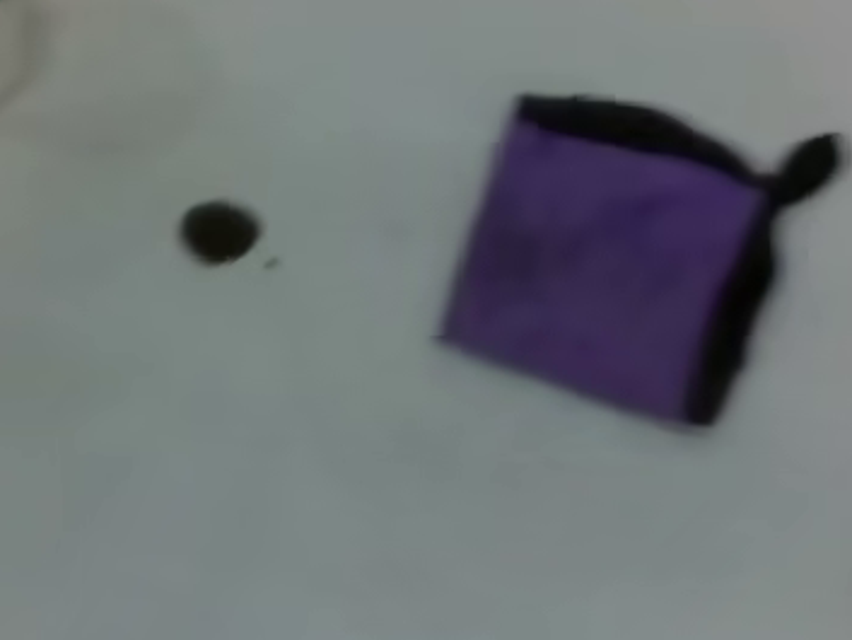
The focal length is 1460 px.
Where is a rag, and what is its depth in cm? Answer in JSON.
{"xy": [616, 286], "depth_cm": 55.8}
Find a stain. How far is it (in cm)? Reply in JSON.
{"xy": [218, 233], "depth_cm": 59.5}
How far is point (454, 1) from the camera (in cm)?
63.6
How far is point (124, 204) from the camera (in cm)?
60.4
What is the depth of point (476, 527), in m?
0.529
